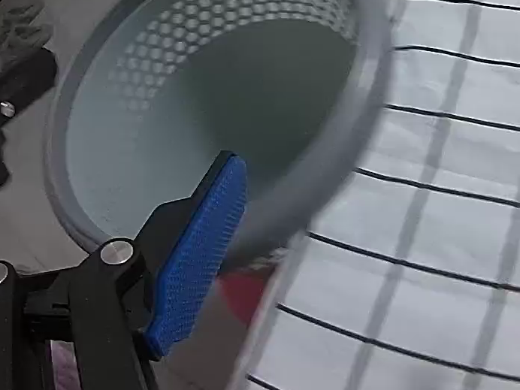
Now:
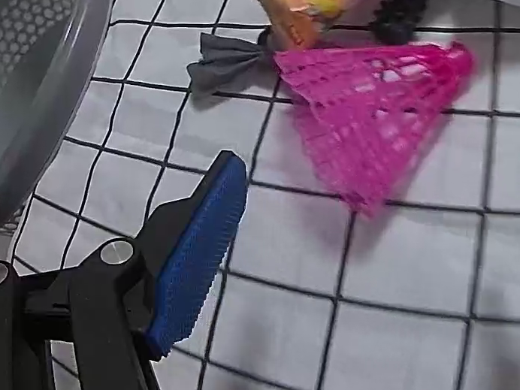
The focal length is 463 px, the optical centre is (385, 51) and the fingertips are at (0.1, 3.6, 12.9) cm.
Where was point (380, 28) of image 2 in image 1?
out of view
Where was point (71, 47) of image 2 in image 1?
[373, 68]
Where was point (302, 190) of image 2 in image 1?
out of view
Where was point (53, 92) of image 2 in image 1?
[357, 116]
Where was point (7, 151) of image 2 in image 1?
[289, 181]
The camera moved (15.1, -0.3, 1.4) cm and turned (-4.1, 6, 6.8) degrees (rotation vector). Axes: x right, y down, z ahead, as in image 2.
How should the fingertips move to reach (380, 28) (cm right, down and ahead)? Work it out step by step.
In image 1: out of view, so can't triangulate
Depth by eye ≈ 19.8 cm
Right of the camera = (x - centre x) × depth / focal length = (380 - 385) × 19.8 / 463 = -0.2 cm
Down from the camera = (y - centre y) × depth / focal length = (28 - 51) × 19.8 / 463 = -1.0 cm
From the fingertips = (right, down, depth) - fingertips = (-0.2, -1.0, 19.8) - (0.1, 3.6, 12.9) = (-0.3, -4.6, 6.9) cm
If I closed now, would that point be between the fingertips? no
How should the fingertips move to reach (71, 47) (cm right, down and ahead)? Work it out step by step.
In image 1: (373, 68)
Lens distortion: too large to triangulate
Depth by eye ≈ 22.4 cm
Right of the camera ≈ -18.3 cm
Down from the camera ≈ -0.2 cm
From the fingertips = (right, down, depth) - fingertips = (-18.3, -0.2, 22.4) - (0.1, 3.6, 12.9) = (-18.4, -3.8, 9.5) cm
If I closed now, would that point be between the fingertips? no
